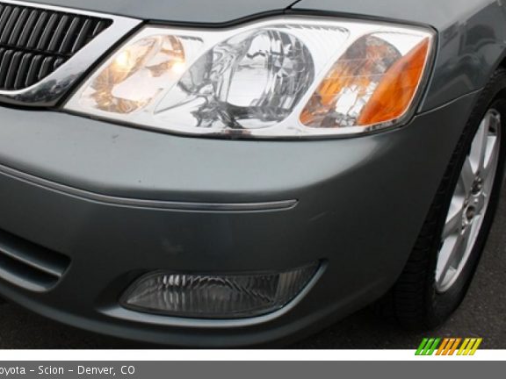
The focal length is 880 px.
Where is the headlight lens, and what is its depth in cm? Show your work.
Position in the image: (263, 79)
Opposite edges: (71, 97), (424, 71)
Size in the image = sqrt((424 - 71)^2 + (97 - 71)^2) = 354 px
Actual size ≈ 56.9 cm
Depth = focal length * actual size / size in the image = 880 * 56.9 / 354 = 141.4 cm
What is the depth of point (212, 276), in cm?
136.8
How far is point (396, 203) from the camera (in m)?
1.426
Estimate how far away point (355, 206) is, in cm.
136.6
